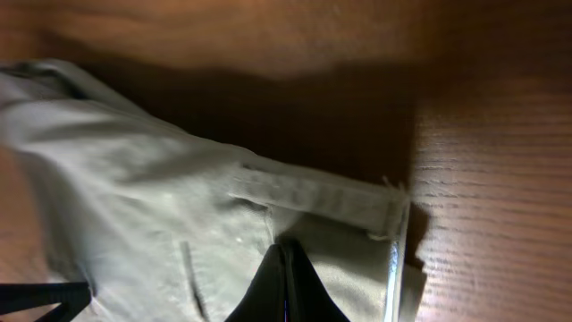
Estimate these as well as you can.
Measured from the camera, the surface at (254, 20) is 5.2 inches away.
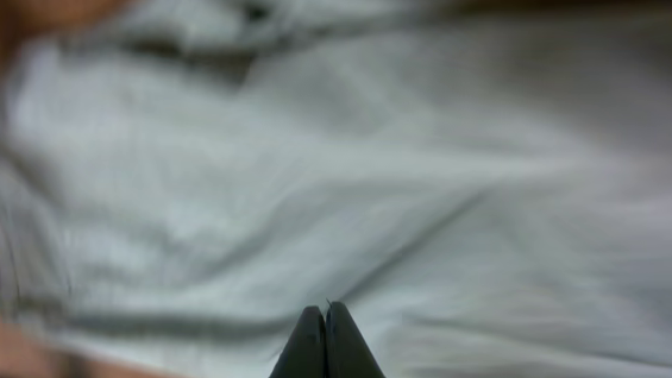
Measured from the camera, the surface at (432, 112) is 6.9 inches away.
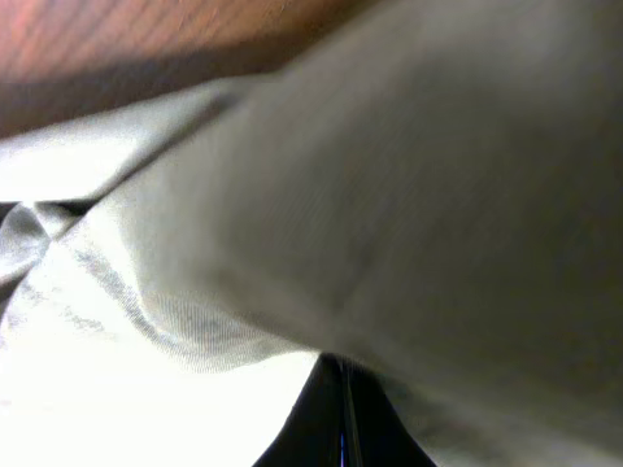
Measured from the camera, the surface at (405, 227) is 3.3 inches away.
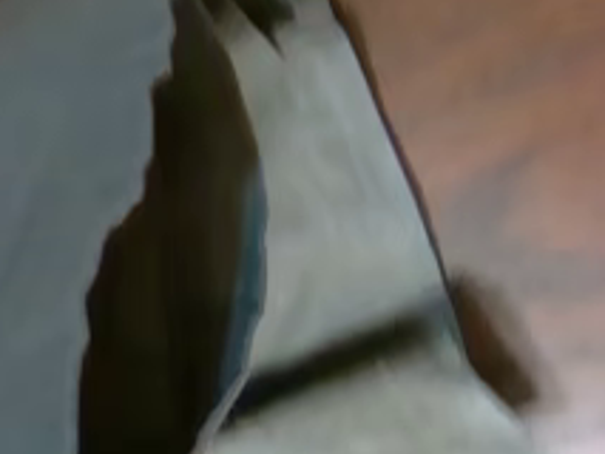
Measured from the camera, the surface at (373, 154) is 9.9 inches away.
